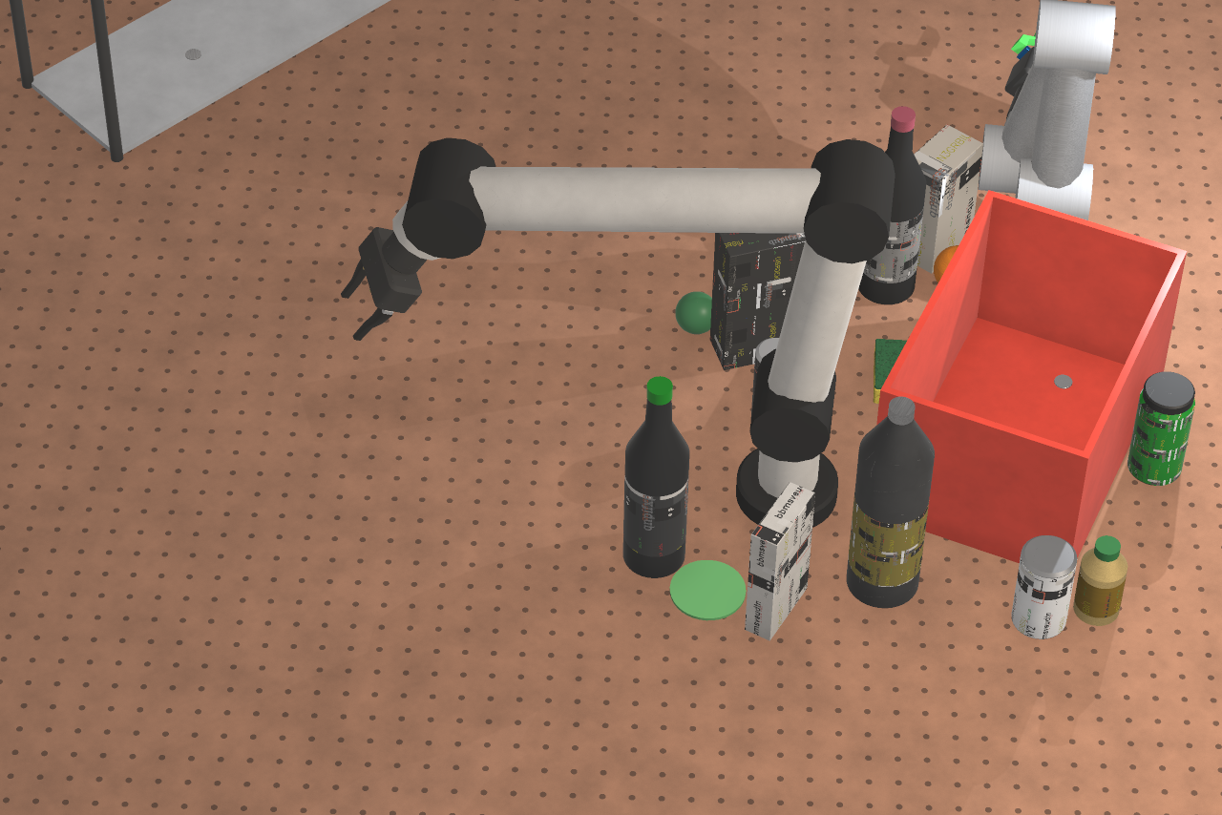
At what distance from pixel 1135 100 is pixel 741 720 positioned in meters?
1.229

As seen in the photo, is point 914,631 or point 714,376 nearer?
point 914,631

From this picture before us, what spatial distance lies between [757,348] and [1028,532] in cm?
40.6

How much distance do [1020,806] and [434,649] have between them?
28.12 inches

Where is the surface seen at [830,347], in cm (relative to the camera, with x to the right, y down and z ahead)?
(25.6, -7.0, 396.8)

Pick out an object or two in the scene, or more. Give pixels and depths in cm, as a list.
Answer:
- can (1043, 587): 398.9 cm

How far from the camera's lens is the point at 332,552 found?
414.2 cm

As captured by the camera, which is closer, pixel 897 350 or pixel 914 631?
pixel 914 631

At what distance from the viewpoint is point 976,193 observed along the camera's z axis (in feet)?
14.663

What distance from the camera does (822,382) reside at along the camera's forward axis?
13.175ft

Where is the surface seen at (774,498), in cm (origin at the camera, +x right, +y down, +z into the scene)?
(20.1, 11.2, 416.4)

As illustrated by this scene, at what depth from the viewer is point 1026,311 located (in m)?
4.379

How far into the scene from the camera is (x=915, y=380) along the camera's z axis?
13.672 ft

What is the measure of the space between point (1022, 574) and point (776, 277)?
20.58 inches

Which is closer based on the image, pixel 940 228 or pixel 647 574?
pixel 647 574

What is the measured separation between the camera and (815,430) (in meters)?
4.044

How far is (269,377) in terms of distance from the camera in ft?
14.236

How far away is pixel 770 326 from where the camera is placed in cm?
432.3
